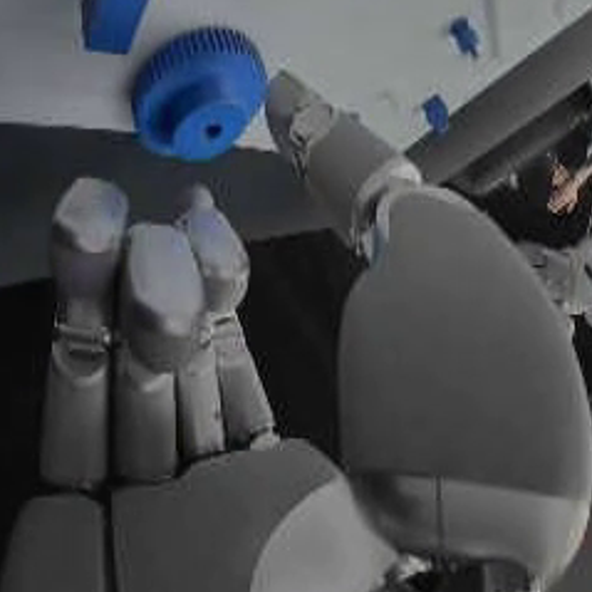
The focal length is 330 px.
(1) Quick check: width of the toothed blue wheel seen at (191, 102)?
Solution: 5.6 cm
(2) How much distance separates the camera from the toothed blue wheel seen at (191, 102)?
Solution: 12.0 cm
